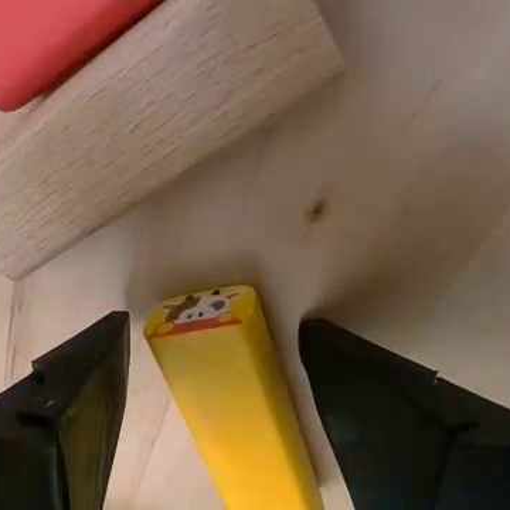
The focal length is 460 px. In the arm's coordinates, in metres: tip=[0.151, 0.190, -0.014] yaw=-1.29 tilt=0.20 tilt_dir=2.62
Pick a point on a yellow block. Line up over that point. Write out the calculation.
Yellow block: at (227, 390)
Spot straight below the gripper: (231, 339)
Gap right in the picture ≈ 0.001 m
Gap up in the picture ≈ -0.001 m
Picture right, in the arm's axes = (cos(yaw), sin(yaw)) = (cos(-1.29), sin(-1.29)) = (0.277, -0.961)
Picture up, in the arm's axes = (-sin(yaw), cos(yaw)) = (0.961, 0.277)
Move = gap right · picture right + gap up · picture up = 0.001 · (0.277, -0.961) + (-0.001) · (0.961, 0.277) = (-0.001, -0.001) m
Goal = tip + move = (0.151, 0.190) + (-0.001, -0.001) = (0.150, 0.189) m
Length of the move = √((-0.001)² + (-0.001)²) = 0.001 m
Lined up before moving (within 0.02 m)? 0.001 < 0.02, so yes
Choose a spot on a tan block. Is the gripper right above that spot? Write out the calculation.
Tan block: at (143, 128)
Spot straight below the gripper: (231, 339)
Gap right in the picture ≈ -0.014 m
Gap up in the picture ≈ 0.052 m
Picture right, in the arm's axes = (cos(yaw), sin(yaw)) = (cos(-1.29), sin(-1.29)) = (0.277, -0.961)
Picture up, in the arm's axes = (-sin(yaw), cos(yaw)) = (0.961, 0.277)
Move = gap right · picture right + gap up · picture up = -0.014 · (0.277, -0.961) + 0.052 · (0.961, 0.277) = (0.046, 0.028) m
Goal = tip + move = (0.151, 0.190) + (0.046, 0.028) = (0.197, 0.218) m
Length of the move = √(0.046² + 0.028²) = 0.054 m
Lined up (within 0.02 m)? 0.054 ≥ 0.02, so no
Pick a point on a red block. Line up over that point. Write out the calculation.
Red block: at (23, 41)
Spot straight below the gripper: (231, 339)
Gap right in the picture ≈ -0.030 m
Gap up in the picture ≈ 0.065 m
Picture right, in the arm's axes = (cos(yaw), sin(yaw)) = (cos(-1.29), sin(-1.29)) = (0.277, -0.961)
Picture up, in the arm's axes = (-sin(yaw), cos(yaw)) = (0.961, 0.277)
Move = gap right · picture right + gap up · picture up = -0.030 · (0.277, -0.961) + 0.065 · (0.961, 0.277) = (0.054, 0.047) m
Goal = tip + move = (0.151, 0.190) + (0.054, 0.047) = (0.205, 0.237) m
Length of the move = √(0.054² + 0.047²) = 0.072 m
Lined up before moving (within 0.02 m)? 0.072 ≥ 0.02, so no
